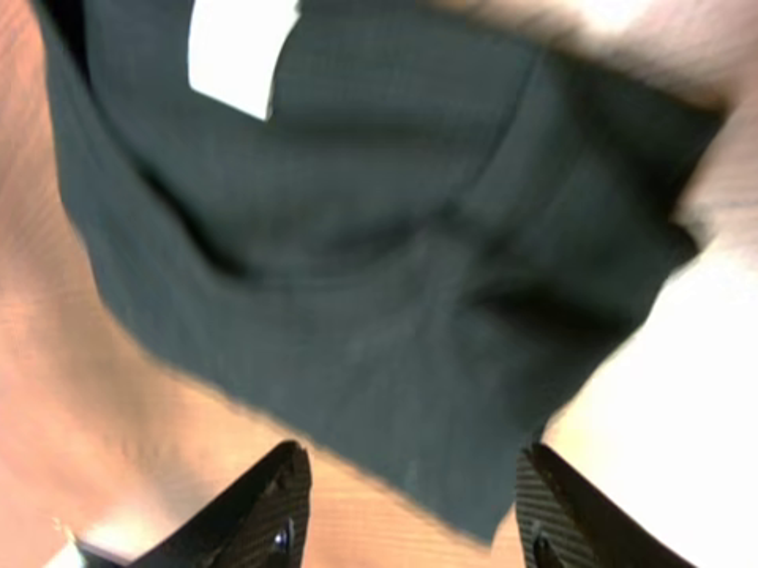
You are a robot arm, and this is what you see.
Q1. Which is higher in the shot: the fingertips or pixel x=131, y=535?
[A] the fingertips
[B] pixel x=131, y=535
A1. A

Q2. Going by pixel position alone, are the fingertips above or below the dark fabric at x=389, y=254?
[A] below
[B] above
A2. A

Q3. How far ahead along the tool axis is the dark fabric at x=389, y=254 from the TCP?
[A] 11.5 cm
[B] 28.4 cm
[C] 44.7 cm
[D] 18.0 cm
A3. A

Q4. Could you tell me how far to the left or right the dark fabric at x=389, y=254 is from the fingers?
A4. 0.9 cm left

